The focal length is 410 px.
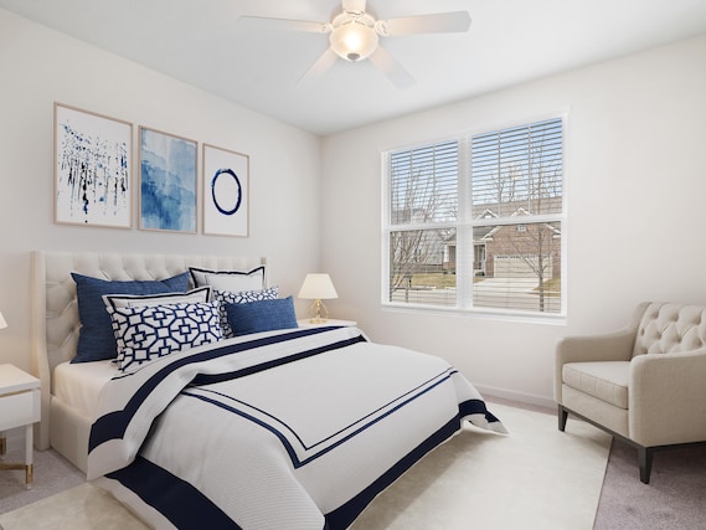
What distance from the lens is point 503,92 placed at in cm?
351

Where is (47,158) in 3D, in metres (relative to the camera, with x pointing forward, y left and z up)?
(2.64, 1.98, 0.69)

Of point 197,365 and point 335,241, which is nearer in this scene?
point 197,365

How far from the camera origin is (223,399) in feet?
5.47

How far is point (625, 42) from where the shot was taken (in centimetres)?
277

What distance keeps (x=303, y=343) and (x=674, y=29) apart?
123 inches

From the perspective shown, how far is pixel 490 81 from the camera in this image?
334 cm

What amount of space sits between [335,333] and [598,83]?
2714mm

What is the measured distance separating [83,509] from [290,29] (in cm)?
260

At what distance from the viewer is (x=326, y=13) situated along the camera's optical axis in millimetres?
2450

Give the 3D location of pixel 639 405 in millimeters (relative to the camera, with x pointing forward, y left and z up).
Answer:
(2112, -1500, -734)

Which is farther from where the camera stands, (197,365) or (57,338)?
(57,338)

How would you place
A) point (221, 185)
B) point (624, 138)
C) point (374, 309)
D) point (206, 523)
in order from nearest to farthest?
1. point (206, 523)
2. point (624, 138)
3. point (221, 185)
4. point (374, 309)

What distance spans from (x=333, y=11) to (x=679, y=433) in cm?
303

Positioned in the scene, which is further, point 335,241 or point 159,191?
point 335,241

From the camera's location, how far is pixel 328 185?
4.73m

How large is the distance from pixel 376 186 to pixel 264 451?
3.36 meters

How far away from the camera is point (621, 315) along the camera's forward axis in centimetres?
300

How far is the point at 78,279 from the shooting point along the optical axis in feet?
8.49

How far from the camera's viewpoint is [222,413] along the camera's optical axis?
1560 millimetres

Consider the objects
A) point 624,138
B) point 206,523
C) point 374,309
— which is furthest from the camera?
point 374,309

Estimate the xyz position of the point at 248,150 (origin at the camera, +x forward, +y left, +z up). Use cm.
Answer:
(396, 102, 111)

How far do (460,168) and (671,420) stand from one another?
8.34 ft
